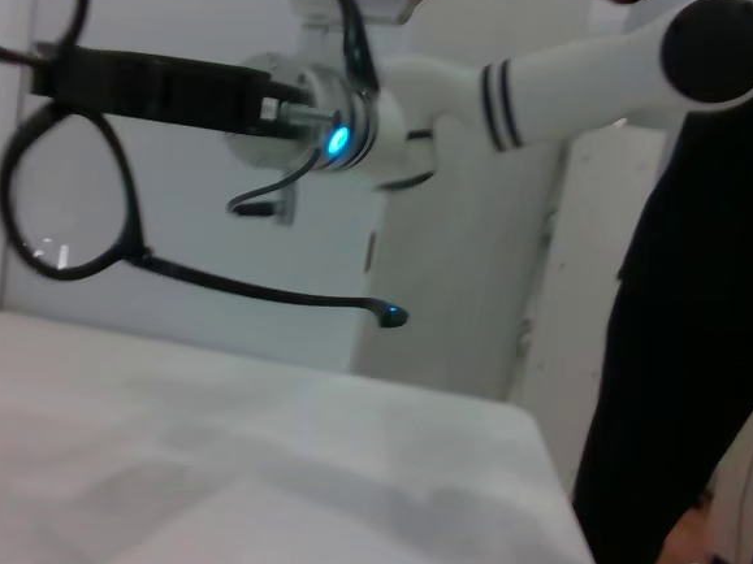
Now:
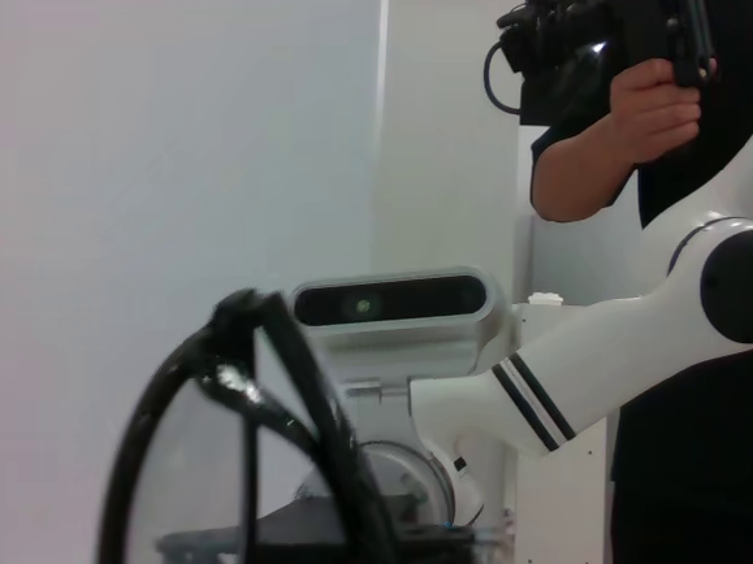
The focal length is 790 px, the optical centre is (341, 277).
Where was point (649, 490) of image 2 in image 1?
[649, 294]
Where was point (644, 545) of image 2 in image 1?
[635, 342]
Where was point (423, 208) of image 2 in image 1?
[490, 13]
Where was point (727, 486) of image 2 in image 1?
[721, 295]
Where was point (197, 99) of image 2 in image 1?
out of view
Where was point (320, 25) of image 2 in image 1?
out of view
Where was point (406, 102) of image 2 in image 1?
out of view
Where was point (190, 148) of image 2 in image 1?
out of view
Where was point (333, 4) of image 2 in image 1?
out of view
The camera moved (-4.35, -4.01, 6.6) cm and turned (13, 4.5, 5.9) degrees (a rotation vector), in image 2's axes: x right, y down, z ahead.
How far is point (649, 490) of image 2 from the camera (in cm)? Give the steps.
Same point in image 1: (649, 294)
Lens distortion: small
Without the rotation = (649, 294) rotated by (-13, -4.5, -5.9) degrees = (596, 445)
Shift in x = 596 - 649 = -53 px
Pixels from centre = 596 - 341 = 255 px
Depth = (focal length × move right - pixels from centre × move ahead) / shift = (790 × (-4.35) - 255 × 6.6) / (-53) = (-3436.5 - 1683) / (-53) = -5119.5 / (-53) = 96.6 cm
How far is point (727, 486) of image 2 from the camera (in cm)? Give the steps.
Same point in image 1: (721, 295)
Lens distortion: small
Without the rotation = (721, 295) rotated by (-13, -4.5, -5.9) degrees = (665, 438)
Shift in x = 665 - 727 = -62 px
Pixels from centre = 665 - 341 = 324 px
Depth = (focal length × move right - pixels from centre × move ahead) / shift = (790 × (-4.35) - 324 × 6.6) / (-62) = (-3436.5 - 2138.4) / (-62) = -5574.9 / (-62) = 89.9 cm
